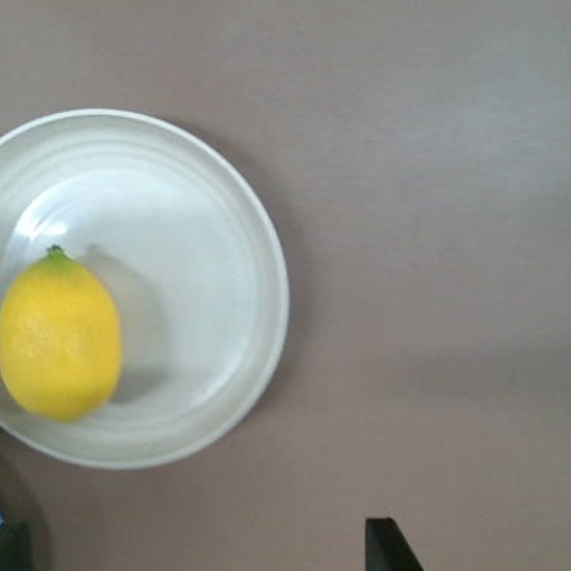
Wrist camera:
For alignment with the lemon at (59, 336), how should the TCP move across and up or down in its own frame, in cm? left by 7.3 and up by 3.9
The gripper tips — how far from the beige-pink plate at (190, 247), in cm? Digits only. 18.2
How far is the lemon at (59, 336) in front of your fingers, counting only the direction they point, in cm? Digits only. 11.3
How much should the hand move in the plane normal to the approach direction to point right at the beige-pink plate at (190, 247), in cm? left by 1.4 and up by 8.2
